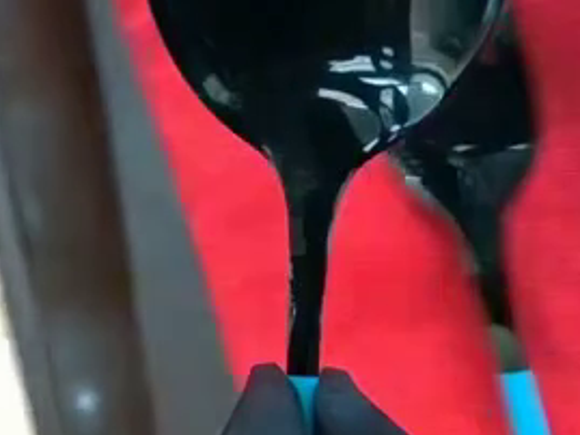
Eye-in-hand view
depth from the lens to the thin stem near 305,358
9.9 cm
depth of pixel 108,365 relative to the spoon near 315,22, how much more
7.7 cm
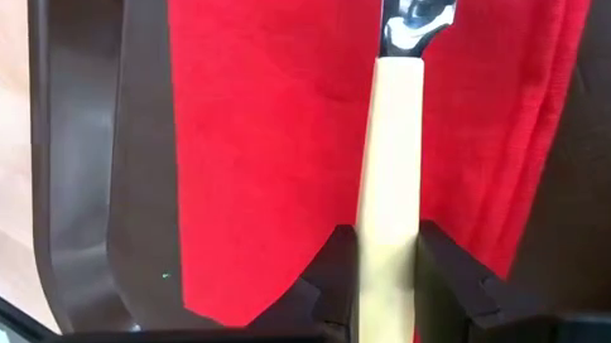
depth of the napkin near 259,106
13.1 cm
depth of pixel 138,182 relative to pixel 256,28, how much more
5.6 cm
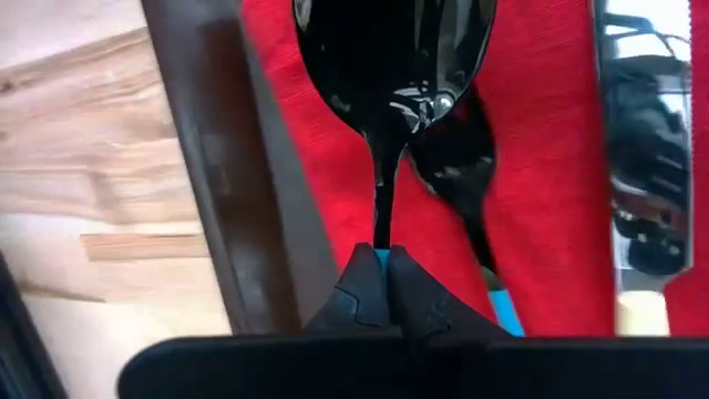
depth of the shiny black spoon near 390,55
8.0 cm
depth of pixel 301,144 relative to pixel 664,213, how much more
3.1 cm
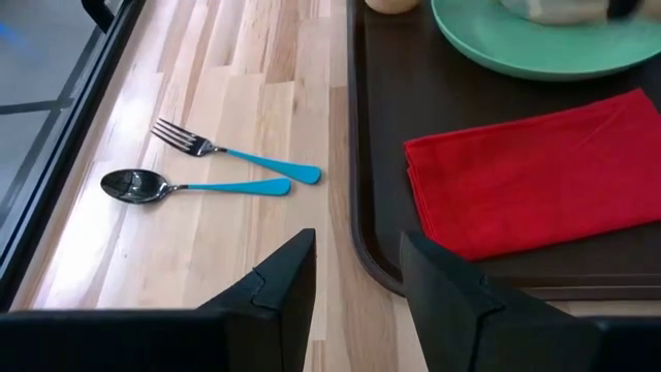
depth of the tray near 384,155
33.5 cm
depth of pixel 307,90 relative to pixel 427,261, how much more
31.8 cm
